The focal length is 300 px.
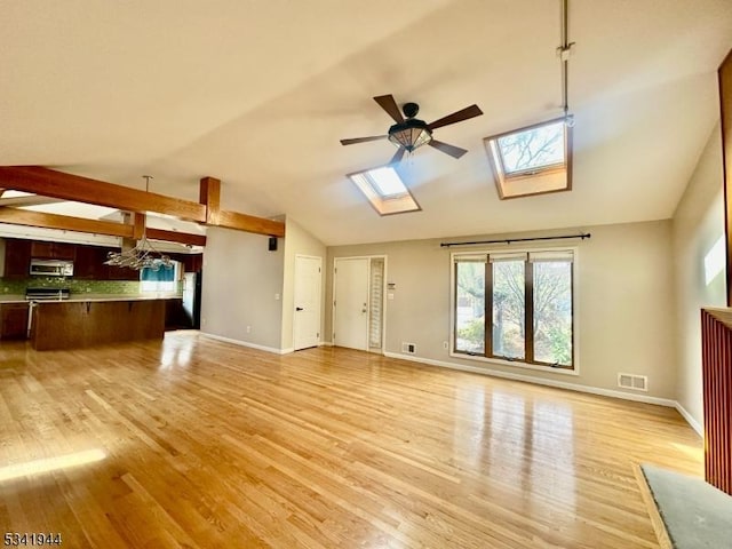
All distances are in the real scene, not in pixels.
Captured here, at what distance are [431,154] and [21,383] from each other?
19.9 feet

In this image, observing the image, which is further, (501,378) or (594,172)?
(501,378)

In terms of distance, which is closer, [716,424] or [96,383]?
[716,424]

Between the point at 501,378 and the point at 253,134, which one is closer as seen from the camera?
the point at 253,134

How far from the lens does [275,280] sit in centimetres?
623

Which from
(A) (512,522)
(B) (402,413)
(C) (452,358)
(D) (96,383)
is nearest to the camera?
(A) (512,522)

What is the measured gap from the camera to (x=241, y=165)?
4.18m

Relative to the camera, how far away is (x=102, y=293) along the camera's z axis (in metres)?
8.48

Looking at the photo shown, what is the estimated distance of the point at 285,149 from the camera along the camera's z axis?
12.2ft

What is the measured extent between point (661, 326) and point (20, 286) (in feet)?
41.1

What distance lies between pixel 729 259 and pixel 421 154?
2.86 meters

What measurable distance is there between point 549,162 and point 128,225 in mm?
7299

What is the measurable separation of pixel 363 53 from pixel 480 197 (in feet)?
8.74

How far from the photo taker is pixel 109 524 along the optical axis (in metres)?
1.69

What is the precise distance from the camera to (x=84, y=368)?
15.4 feet

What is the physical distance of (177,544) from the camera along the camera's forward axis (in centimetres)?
157

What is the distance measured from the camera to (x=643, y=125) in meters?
2.81

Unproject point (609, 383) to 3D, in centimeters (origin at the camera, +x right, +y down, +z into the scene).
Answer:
(327, 147, 405)

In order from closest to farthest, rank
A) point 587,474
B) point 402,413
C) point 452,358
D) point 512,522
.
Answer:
point 512,522 → point 587,474 → point 402,413 → point 452,358

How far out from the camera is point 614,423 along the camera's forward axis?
10.4ft

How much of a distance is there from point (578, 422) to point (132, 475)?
13.3 ft

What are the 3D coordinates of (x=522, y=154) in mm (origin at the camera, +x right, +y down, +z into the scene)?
(1948, -1492, 3756)

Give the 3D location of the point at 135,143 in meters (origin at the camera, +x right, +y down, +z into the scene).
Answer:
(-2.26, -1.29, 2.96)
